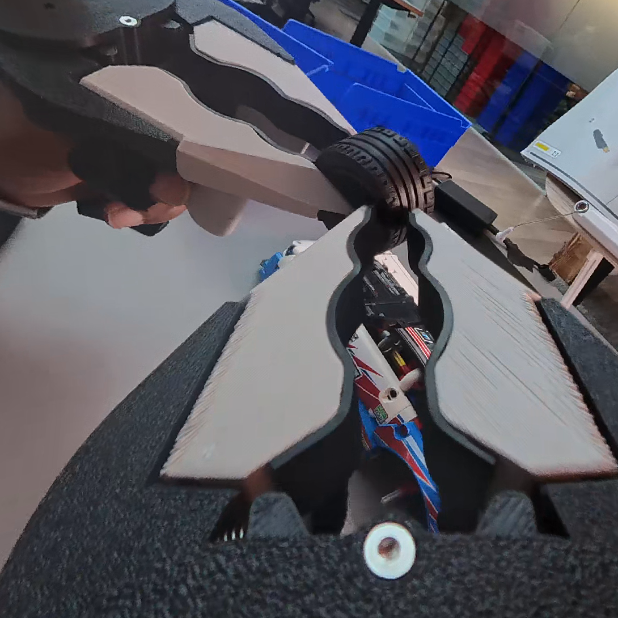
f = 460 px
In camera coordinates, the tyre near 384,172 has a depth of 143 mm.
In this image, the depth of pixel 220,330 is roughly 93 mm.
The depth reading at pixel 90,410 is 271 mm.
